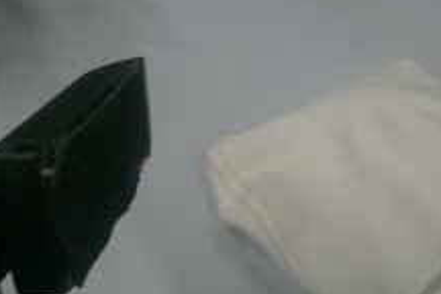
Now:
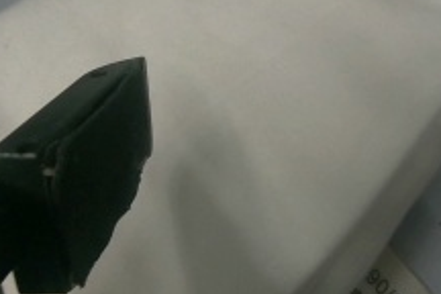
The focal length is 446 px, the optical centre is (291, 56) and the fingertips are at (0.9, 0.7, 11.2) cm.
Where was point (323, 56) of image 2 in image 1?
out of view
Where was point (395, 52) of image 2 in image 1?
out of view
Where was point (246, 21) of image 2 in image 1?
[415, 146]
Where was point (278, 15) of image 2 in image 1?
[431, 147]
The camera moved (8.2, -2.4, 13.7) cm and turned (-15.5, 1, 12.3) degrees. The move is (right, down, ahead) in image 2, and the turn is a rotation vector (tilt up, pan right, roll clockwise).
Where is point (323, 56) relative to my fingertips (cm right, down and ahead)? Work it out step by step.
Same point in image 1: out of view, so can't triangulate
Depth by eye ≈ 11.3 cm
Right of the camera = (x − centre x) × depth ÷ focal length = (323 − 291) × 11.3 ÷ 446 = 0.8 cm
Down from the camera = (y − centre y) × depth ÷ focal length = (56 − 56) × 11.3 ÷ 446 = 0.0 cm
From the fingertips = (right, down, depth) − fingertips = (0.8, 0.0, 11.3) − (0.9, 0.7, 11.2) = (-0.1, -0.7, 0.1) cm
If I closed now, would that point be between the fingertips? yes
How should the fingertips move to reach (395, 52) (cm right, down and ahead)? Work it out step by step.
Same point in image 1: out of view, so can't triangulate
Depth by eye ≈ 10.9 cm
Right of the camera = (x − centre x) × depth ÷ focal length = (395 − 291) × 10.9 ÷ 446 = 2.5 cm
Down from the camera = (y − centre y) × depth ÷ focal length = (52 − 56) × 10.9 ÷ 446 = -0.1 cm
From the fingertips = (right, down, depth) − fingertips = (2.5, -0.1, 10.9) − (0.9, 0.7, 11.2) = (1.6, -0.8, -0.3) cm
If I closed now, would that point be between the fingertips? yes
